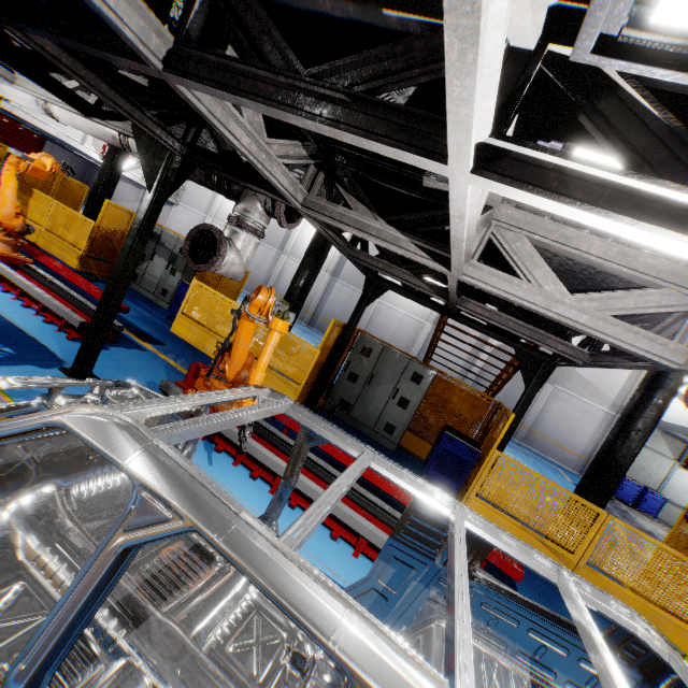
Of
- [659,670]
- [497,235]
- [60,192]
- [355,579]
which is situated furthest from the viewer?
[60,192]

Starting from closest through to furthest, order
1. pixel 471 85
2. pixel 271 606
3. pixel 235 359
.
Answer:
1. pixel 471 85
2. pixel 271 606
3. pixel 235 359

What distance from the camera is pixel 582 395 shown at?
20.0 m

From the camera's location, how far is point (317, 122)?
1.78 metres

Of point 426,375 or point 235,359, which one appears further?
point 426,375

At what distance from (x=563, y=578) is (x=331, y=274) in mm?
24103

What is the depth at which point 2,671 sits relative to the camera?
1.64 m

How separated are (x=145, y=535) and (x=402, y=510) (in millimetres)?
5444

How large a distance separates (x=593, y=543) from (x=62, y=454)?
766cm

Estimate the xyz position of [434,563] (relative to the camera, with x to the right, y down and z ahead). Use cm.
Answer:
(62, 150, 234)

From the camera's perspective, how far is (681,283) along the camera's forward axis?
293cm

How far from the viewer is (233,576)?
262 centimetres

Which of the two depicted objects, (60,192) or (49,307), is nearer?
(49,307)

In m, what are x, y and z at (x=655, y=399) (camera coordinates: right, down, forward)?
(5.91, 1.05, 6.53)

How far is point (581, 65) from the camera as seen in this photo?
1458 mm

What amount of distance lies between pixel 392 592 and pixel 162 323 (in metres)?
8.92

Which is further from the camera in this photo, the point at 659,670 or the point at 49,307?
the point at 49,307

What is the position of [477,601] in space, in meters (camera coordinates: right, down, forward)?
(0.88, 1.69, 2.25)

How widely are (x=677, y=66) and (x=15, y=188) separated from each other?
31.0ft

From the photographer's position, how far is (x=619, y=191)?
1.39 m

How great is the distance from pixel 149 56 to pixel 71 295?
22.0 feet

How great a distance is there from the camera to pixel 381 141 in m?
1.67

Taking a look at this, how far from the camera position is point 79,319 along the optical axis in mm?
5816
